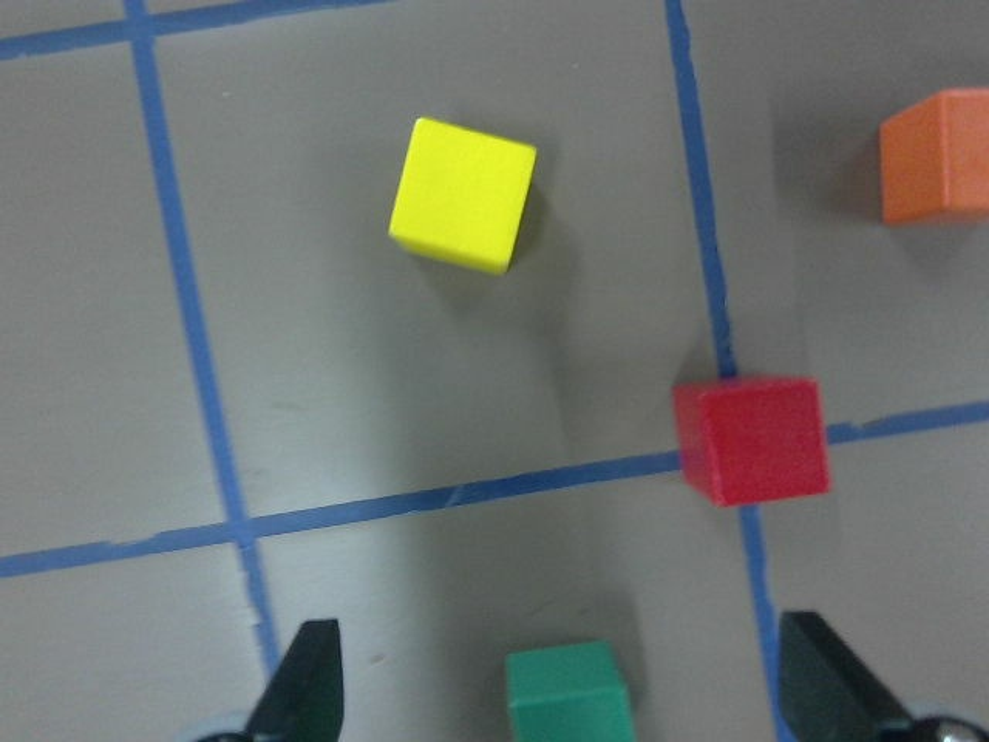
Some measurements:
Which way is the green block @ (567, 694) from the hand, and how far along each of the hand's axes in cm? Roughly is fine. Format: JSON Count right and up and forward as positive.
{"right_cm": 2, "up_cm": -10, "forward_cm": 15}
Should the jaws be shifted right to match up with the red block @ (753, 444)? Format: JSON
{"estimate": true}
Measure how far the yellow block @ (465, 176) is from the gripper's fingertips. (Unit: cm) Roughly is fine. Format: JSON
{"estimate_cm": 19}
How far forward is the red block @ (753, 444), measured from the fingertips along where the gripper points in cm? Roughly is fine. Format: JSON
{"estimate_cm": 14}
